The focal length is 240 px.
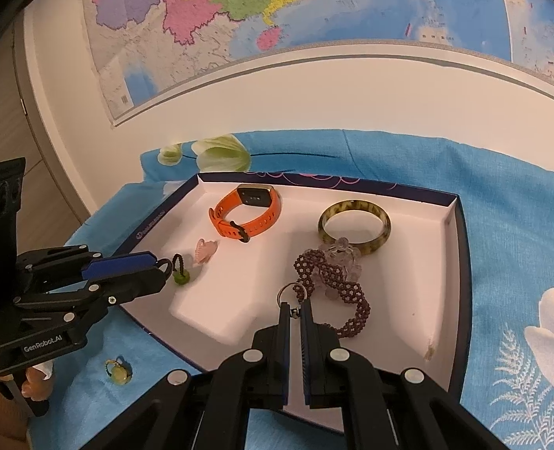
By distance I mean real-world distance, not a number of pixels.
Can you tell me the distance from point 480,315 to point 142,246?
1.031 feet

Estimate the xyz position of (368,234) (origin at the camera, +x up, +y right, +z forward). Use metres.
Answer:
(-0.007, 0.075, 0.189)

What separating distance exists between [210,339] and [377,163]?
0.239 metres

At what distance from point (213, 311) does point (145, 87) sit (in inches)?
17.82

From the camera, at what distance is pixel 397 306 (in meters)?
0.135

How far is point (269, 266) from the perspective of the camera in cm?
18.8

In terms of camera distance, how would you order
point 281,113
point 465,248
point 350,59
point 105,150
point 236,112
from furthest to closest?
point 105,150
point 236,112
point 281,113
point 350,59
point 465,248

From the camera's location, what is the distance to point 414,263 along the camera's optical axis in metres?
0.156

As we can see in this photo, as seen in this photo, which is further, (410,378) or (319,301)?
(319,301)

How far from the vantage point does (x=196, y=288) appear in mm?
189

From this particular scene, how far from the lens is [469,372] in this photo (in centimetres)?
8.6

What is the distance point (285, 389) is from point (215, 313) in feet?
0.369

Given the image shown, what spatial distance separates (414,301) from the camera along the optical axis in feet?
0.439

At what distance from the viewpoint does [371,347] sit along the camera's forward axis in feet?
0.395

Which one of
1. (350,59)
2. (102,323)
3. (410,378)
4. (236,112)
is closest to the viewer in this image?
(410,378)

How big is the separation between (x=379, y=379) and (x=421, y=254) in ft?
0.432

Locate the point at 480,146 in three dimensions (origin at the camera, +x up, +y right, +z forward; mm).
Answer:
(97, 224, 189)

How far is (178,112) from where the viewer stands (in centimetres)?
37.9

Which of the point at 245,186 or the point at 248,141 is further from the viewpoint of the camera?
the point at 248,141

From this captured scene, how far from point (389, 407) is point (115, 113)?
27.64 inches

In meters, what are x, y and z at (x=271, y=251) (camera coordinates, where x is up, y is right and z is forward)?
(-0.022, -0.004, 0.201)

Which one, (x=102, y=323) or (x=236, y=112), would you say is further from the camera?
(x=236, y=112)

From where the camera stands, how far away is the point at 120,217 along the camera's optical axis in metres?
0.346
